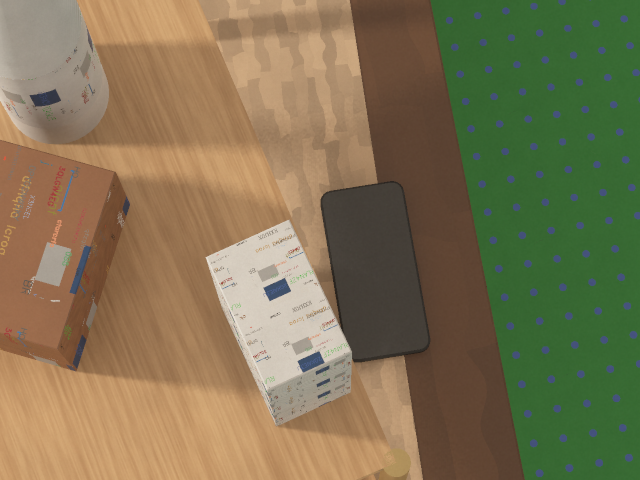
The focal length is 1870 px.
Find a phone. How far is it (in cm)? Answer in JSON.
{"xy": [375, 271], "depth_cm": 165.5}
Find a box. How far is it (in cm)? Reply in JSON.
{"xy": [282, 322], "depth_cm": 115.4}
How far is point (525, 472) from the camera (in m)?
2.312
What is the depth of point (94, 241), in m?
1.252
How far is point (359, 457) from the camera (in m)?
1.302
